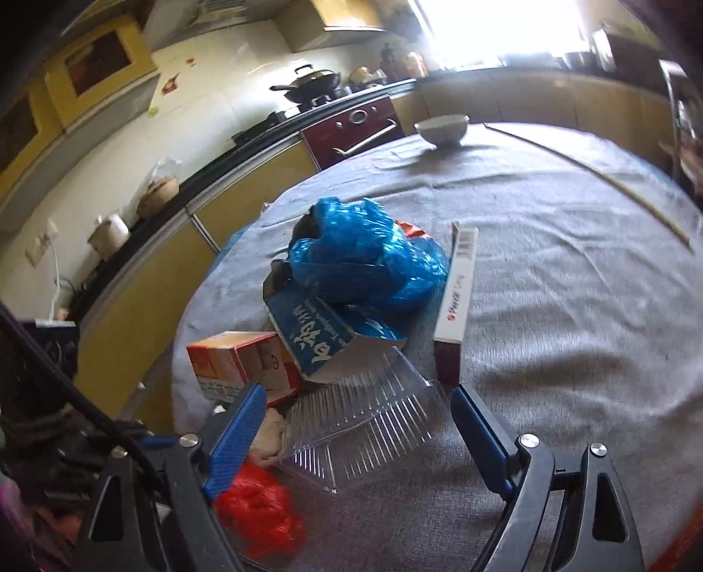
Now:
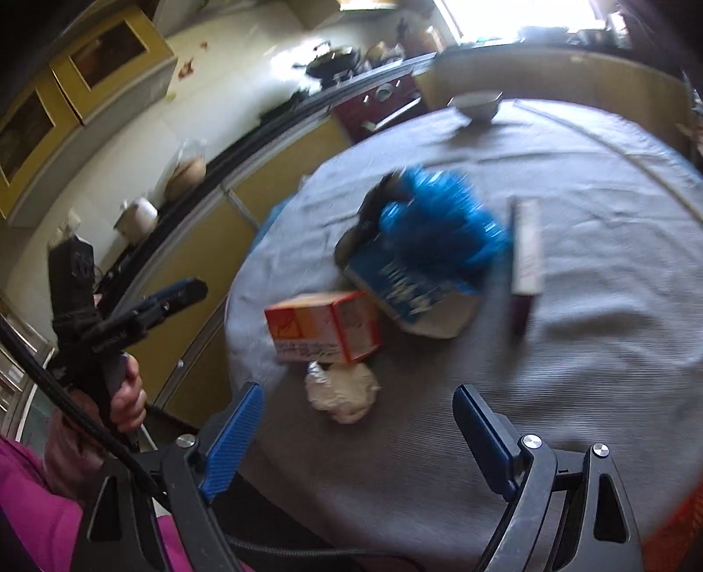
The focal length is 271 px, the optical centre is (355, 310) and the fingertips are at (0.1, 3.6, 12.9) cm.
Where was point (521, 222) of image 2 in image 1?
[454, 254]
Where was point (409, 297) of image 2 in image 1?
[312, 343]
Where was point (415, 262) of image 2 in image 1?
[332, 300]
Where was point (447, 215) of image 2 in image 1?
[357, 251]
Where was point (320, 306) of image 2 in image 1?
[225, 348]
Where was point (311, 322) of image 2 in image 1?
[221, 364]
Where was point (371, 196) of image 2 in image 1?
[296, 229]
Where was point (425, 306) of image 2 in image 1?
[325, 354]
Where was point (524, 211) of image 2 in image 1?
[459, 242]
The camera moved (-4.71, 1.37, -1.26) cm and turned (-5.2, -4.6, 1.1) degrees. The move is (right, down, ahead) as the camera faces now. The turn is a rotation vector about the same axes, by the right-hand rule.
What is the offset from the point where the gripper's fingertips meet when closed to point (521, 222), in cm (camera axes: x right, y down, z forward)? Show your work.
Same point in image 1: (454, 254)
Lens distortion: too large to triangulate
Depth by eye: about 17.0 cm
Right of the camera: about 12.6 cm
Down from the camera: about -6.7 cm
Offset = (right, down, depth) - fingertips = (12.6, -6.7, 17.0) - (0.1, 3.6, 12.9) = (12.5, -10.3, 4.1) cm
Between the fingers? no
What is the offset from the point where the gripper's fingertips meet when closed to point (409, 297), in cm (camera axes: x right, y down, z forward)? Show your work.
Same point in image 1: (312, 343)
Lens distortion: small
Without the rotation = (312, 343) rotated by (5.2, 4.6, -1.1) degrees = (335, 319)
Disparity in x = 335 - 409 = -74 px
Pixels from centre = 335 - 355 = -20 px
Depth = (focal length * move right - pixels from centre * move ahead) / disparity = (271 * (-4.71) - (-20) * (-1.26)) / (-74) = (-1276.41 - 25.2) / (-74) = -1301.61 / (-74) = 17.6 cm
Right of the camera = (x - centre x) * depth / focal length = (409 - 355) * 17.6 / 271 = 3.5 cm
Down from the camera = (y - centre y) * depth / focal length = (297 - 310) * 17.6 / 271 = -0.8 cm
Offset = (right, down, depth) - fingertips = (3.5, -0.8, 17.6) - (0.1, 3.6, 12.9) = (3.4, -4.4, 4.7) cm
Between the fingers? no
